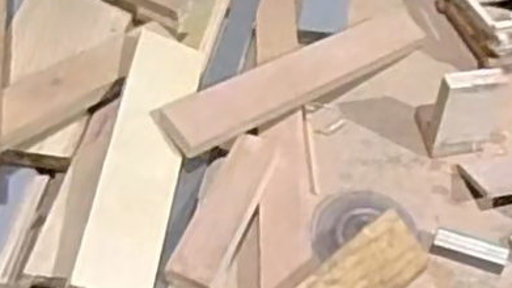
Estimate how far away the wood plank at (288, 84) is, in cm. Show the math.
Edge pixels: (165, 136), (418, 25)
Physical size ≈ 24.2 cm
Size in pixels = √((418 - 165)² + (136 - 25)²) = 276 px
Focal length ≈ 800 px
Distance from the camera = focal length × physical size / size in pixels = 800 × 24.2 / 276 = 70.1 cm
